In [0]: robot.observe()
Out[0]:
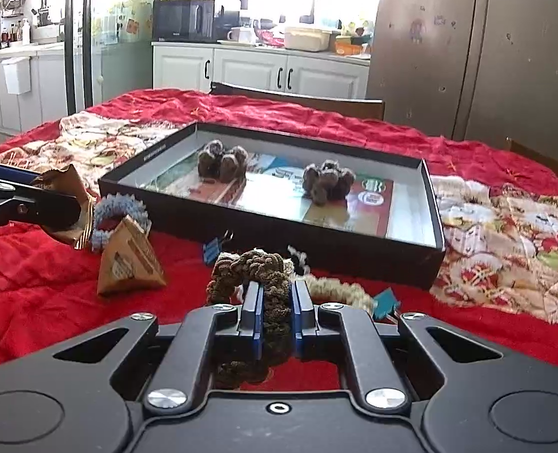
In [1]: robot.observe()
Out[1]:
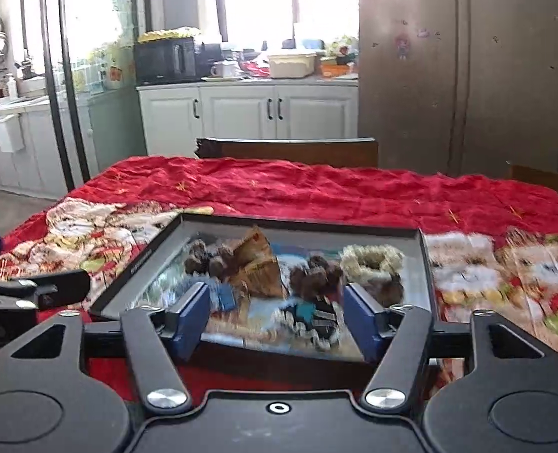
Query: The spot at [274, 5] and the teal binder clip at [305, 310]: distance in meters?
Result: Approximately 2.274 m
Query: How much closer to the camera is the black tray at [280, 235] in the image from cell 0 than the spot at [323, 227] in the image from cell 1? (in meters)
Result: 0.158 m
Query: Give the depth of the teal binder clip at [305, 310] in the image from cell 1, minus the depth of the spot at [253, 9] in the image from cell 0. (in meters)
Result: -1.830 m
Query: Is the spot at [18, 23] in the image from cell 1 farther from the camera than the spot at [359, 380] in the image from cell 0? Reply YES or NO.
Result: YES
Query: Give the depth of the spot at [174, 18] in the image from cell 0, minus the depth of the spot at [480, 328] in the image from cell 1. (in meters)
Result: 1.870 m
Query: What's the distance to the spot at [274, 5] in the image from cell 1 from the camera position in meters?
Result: Approximately 2.067 m
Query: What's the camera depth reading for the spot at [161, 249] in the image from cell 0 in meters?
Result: Approximately 0.313 m
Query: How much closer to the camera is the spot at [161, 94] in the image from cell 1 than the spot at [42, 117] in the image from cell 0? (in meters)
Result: 0.362 m
